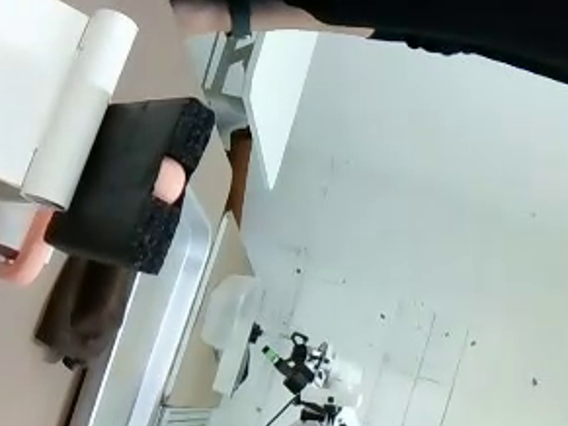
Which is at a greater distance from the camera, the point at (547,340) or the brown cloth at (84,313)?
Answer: The point at (547,340), it's more distant.
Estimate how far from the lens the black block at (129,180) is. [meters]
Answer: Depth: 0.33 m.
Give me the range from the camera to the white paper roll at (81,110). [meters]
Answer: 0.35 m.
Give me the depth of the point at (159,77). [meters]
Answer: Somewhere near 0.70 m.
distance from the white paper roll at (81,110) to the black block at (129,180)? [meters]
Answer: My estimate is 0.05 m.
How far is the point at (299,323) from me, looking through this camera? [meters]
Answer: Maybe 4.19 m.
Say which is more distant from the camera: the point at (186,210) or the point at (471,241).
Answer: My answer is the point at (471,241).
